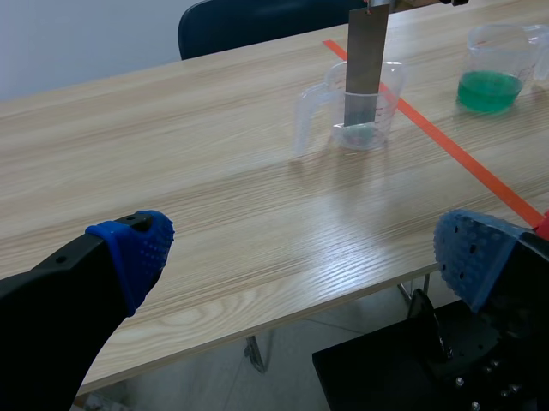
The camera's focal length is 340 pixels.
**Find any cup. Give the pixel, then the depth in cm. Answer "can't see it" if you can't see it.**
(364, 116), 38.9 cm

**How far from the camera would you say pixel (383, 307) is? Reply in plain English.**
From where the picture was taken, pixel (383, 307) is about 105.0 cm away.

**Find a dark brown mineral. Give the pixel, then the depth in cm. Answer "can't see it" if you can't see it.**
can't see it

